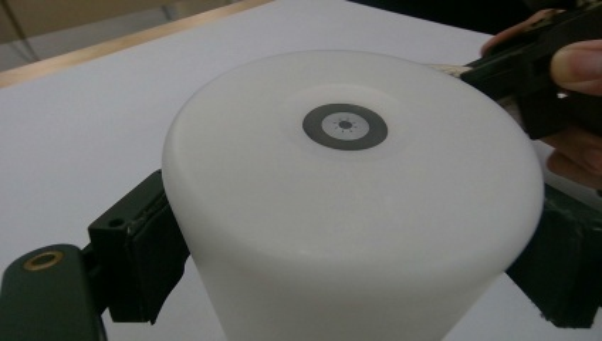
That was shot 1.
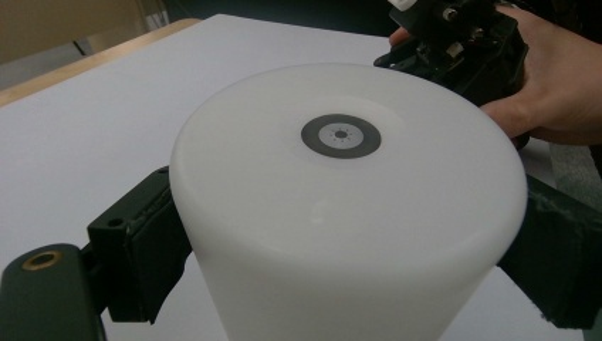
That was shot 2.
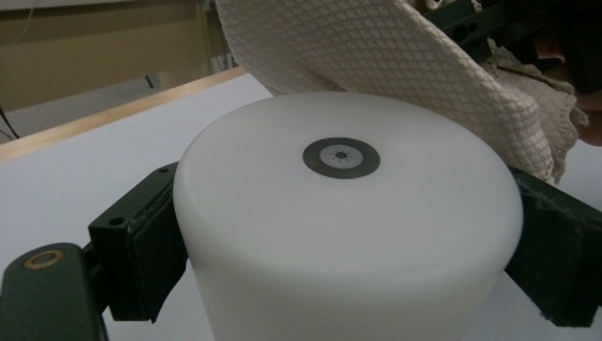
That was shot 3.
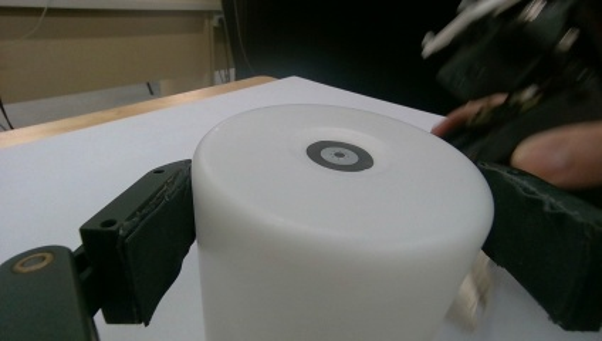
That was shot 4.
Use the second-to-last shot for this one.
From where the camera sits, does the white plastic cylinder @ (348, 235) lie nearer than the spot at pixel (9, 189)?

Yes

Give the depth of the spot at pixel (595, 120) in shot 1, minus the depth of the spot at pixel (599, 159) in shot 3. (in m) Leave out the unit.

-0.146

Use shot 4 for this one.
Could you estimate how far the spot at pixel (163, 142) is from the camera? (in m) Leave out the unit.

0.342

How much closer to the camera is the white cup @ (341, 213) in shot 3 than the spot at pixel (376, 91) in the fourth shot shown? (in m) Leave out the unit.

0.933

